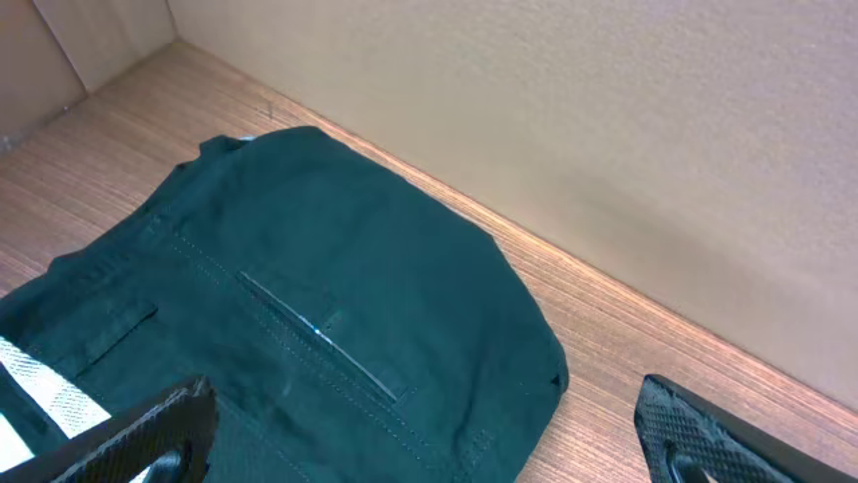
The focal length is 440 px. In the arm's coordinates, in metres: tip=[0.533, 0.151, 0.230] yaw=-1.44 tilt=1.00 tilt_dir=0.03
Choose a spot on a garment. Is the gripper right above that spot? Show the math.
Garment: pixel (290, 279)
Where the gripper would land: (377, 455)
Gap right in the image: about -0.062 m
Gap up in the image: about 0.101 m
Image right, in the arm's axes = (cos(yaw), sin(yaw)) = (cos(-1.44), sin(-1.44)) = (0.130, -0.991)
Image up, in the arm's axes = (-sin(yaw), cos(yaw)) = (0.991, 0.130)
Move = gap right * image right + gap up * image up = -0.062 * (0.130, -0.991) + 0.101 * (0.991, 0.130) = (0.092, 0.075) m
Goal = tip + move = (0.533, 0.151) + (0.092, 0.075) = (0.625, 0.226) m
Distance to move = sqrt(0.092^2 + 0.075^2) = 0.119 m
Lined up (within 0.02 m)? 0.119 >= 0.02, so no
